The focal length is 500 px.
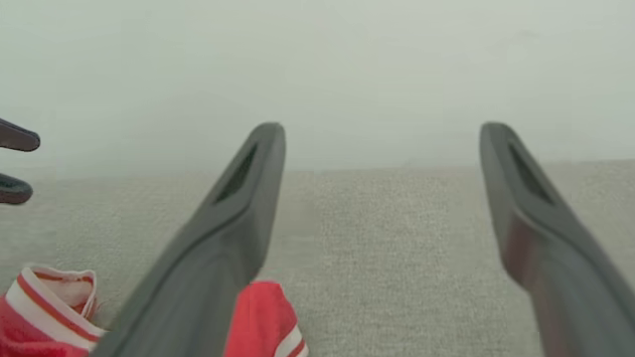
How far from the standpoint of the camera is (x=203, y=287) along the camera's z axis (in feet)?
0.255

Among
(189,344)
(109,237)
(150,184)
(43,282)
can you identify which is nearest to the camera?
(189,344)

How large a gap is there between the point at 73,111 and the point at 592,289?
69.1 cm

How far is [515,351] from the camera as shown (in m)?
0.253

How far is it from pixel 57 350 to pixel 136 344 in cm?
21.4

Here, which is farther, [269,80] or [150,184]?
[269,80]

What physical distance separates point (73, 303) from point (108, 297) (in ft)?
0.108

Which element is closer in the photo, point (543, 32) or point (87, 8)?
point (543, 32)

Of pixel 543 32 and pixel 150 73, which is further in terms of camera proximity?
pixel 150 73

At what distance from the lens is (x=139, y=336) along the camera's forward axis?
2.74 inches

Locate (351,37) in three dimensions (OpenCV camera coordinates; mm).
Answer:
(39, -164, 553)

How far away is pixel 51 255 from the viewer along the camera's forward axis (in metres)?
0.375

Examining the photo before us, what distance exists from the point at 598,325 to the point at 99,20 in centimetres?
63.7

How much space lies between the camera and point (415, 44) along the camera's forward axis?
1.791 ft

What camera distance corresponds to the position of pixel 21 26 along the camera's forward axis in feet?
1.991

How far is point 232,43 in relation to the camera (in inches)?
22.76

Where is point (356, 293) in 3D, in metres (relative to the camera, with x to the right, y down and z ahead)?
(0.024, 0.067, 0.301)

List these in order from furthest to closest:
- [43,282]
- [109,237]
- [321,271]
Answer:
[109,237], [321,271], [43,282]

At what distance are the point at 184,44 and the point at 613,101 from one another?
520 mm

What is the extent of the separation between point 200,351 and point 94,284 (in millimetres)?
285

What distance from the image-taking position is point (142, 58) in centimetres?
60.4

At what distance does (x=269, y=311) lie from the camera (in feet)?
0.852

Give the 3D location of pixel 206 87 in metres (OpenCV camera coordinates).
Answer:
(-0.136, -0.113, 0.611)
